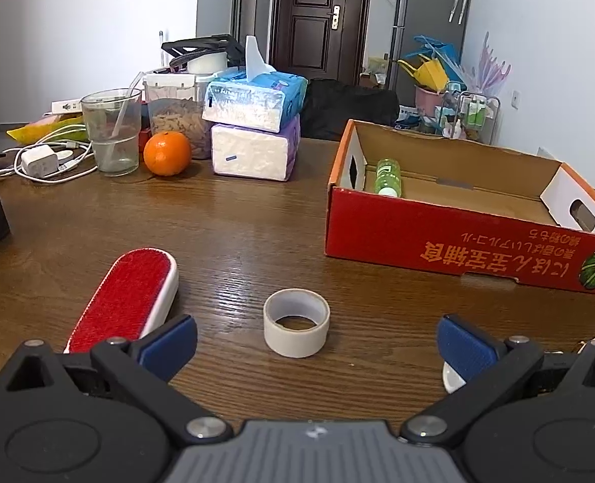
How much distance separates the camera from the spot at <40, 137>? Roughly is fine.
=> 524mm
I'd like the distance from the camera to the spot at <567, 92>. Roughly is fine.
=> 1121mm
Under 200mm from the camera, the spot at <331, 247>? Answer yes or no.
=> No
